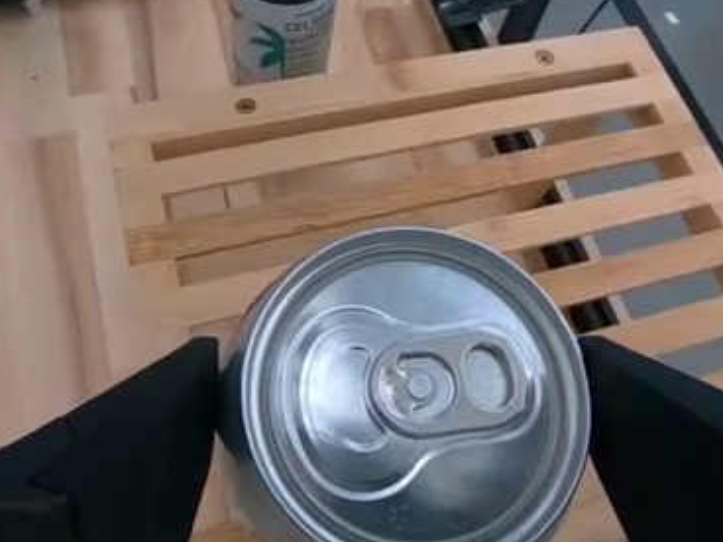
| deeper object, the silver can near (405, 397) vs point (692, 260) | Point (692, 260) |
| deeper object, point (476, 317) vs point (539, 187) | Point (539, 187) |
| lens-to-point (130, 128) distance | 10 inches |
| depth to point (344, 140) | 10 inches |
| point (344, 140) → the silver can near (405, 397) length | 7 inches |
